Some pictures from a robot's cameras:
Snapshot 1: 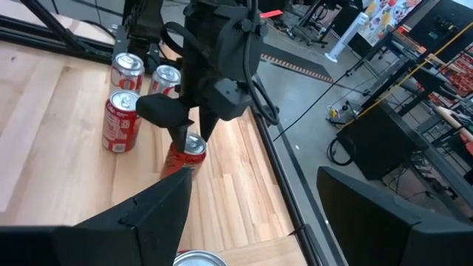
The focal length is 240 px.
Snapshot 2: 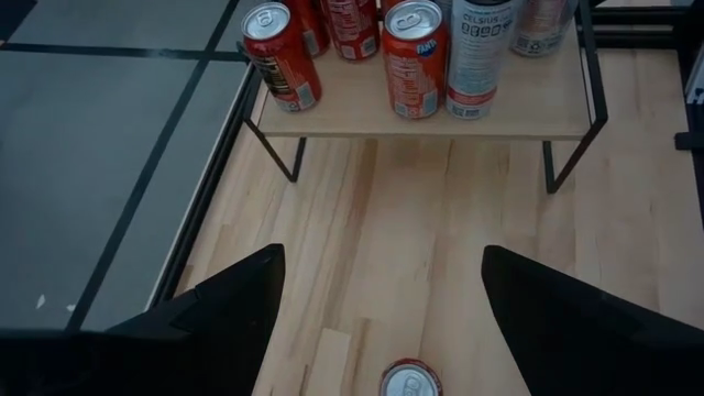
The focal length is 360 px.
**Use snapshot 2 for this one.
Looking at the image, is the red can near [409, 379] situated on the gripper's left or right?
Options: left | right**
right

